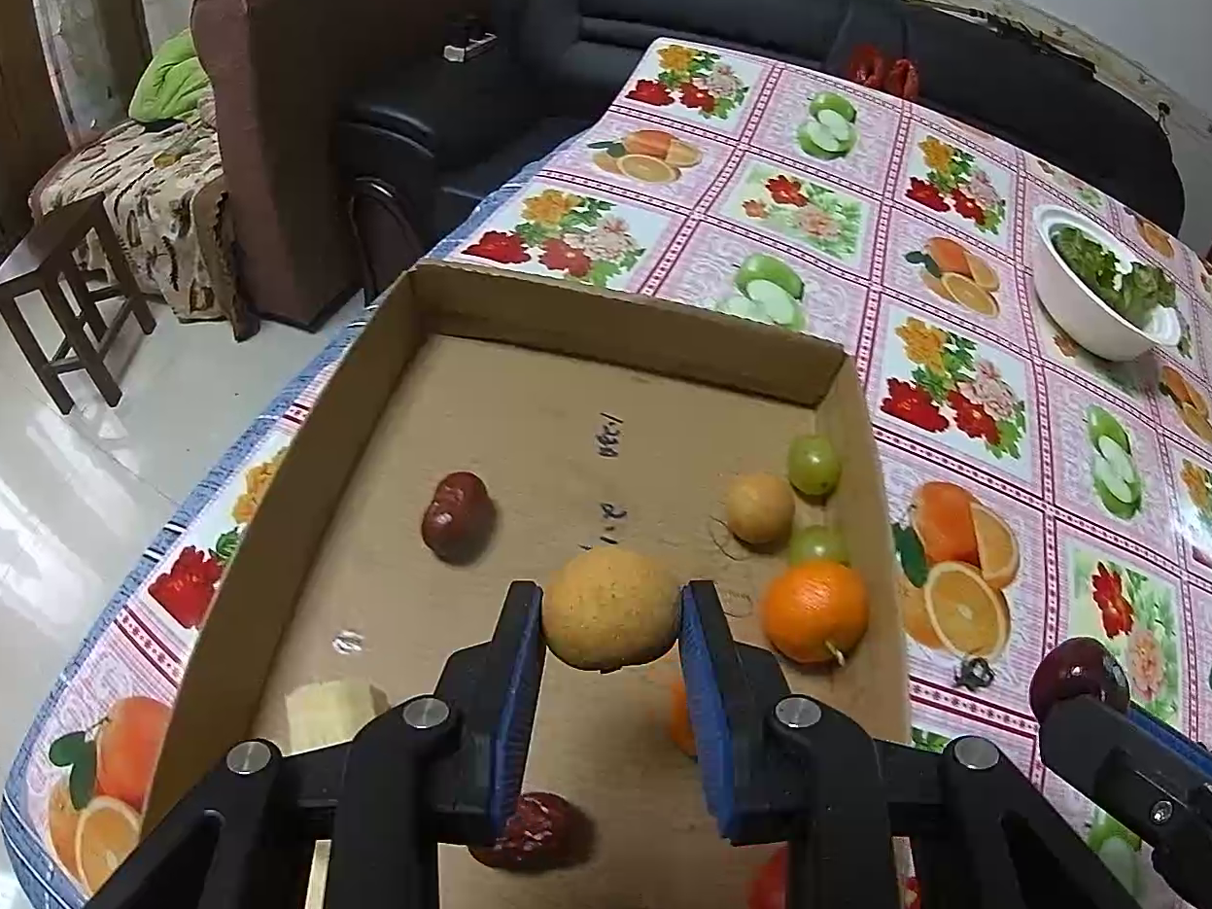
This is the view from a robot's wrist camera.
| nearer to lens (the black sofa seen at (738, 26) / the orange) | orange |
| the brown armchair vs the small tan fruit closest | small tan fruit |
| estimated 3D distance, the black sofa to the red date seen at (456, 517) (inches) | 56 |
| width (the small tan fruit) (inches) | 1 |
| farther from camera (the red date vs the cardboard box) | cardboard box |
